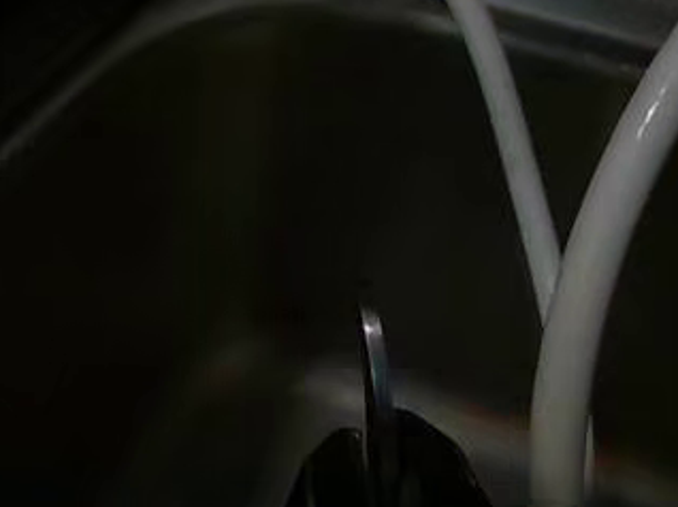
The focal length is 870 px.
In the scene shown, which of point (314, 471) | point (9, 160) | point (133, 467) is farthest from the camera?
point (133, 467)

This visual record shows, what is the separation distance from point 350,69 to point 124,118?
0.079 meters

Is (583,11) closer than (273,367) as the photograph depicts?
Yes

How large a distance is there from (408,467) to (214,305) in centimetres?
26.4

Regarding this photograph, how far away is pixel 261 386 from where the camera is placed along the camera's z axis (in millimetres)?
370

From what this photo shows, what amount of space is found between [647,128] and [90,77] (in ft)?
0.510

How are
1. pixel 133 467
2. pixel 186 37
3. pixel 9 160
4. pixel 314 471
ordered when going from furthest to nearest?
pixel 133 467, pixel 186 37, pixel 9 160, pixel 314 471

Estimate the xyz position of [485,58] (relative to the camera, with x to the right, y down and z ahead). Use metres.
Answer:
(0.045, -0.060, 0.273)

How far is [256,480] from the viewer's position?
357 millimetres

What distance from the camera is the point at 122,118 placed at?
0.256m

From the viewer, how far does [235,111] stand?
0.294 metres

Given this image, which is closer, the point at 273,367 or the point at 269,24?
the point at 269,24

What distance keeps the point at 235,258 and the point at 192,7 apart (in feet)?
0.327

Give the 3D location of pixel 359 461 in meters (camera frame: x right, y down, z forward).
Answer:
(0.002, 0.022, 0.089)

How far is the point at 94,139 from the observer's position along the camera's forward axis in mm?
247

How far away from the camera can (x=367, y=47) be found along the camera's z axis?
288 mm

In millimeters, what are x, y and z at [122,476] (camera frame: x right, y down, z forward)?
(-85, 87, 324)

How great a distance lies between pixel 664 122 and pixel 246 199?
18.9 cm

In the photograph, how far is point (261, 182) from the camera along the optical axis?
1.031ft

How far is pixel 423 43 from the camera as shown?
0.934 ft

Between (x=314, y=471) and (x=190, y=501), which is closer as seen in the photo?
(x=314, y=471)

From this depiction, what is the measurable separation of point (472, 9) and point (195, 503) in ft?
0.710

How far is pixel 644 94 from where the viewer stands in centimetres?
15.4
